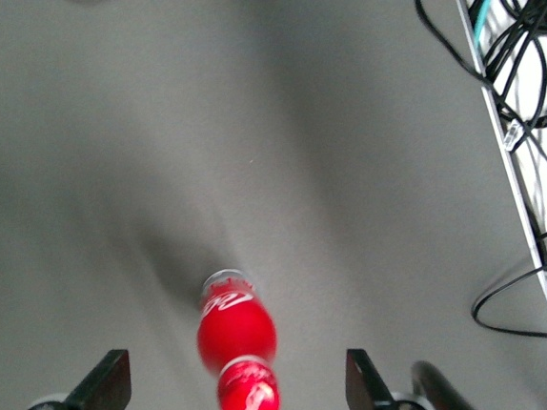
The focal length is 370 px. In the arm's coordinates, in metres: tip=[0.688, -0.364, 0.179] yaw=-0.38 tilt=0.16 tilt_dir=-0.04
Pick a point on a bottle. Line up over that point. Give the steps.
Bottle: pixel (236, 334)
Going straight down, the gripper lands at: (225, 315)
Error right in the image ≈ 0.004 m
Error up in the image ≈ -0.006 m
Image right, in the arm's axes = (cos(yaw), sin(yaw)) = (cos(-0.38), sin(-0.38)) = (0.929, -0.371)
Image up, in the arm's axes = (-sin(yaw), cos(yaw)) = (0.371, 0.929)
Move = error right · image right + error up · image up = 0.004 · (0.929, -0.371) + (-0.006) · (0.371, 0.929) = (0.001, -0.007) m
New position = tip + move = (0.688, -0.364) + (0.001, -0.007) = (0.689, -0.371) m
Distance to move = √(0.001² + (-0.007)²) = 0.007 m
Lined up before the move (within 0.02 m)? 0.007 < 0.02, so yes
